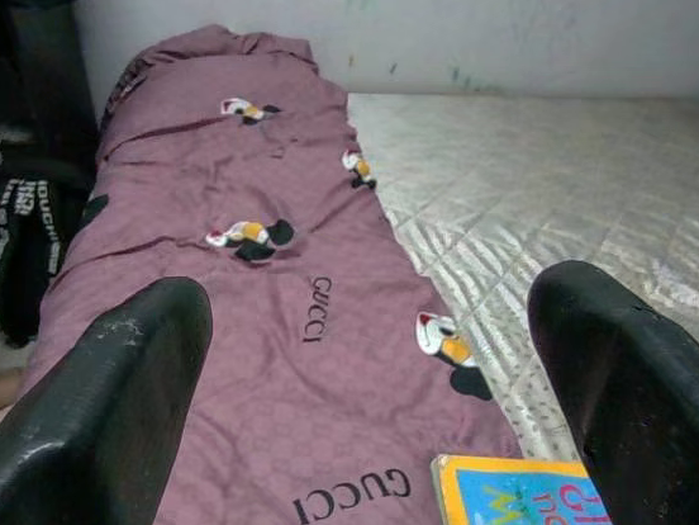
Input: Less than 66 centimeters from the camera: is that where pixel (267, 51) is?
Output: No
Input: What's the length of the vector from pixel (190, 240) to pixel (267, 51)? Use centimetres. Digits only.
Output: 67.9
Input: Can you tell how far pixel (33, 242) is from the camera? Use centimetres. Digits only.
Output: 96.4
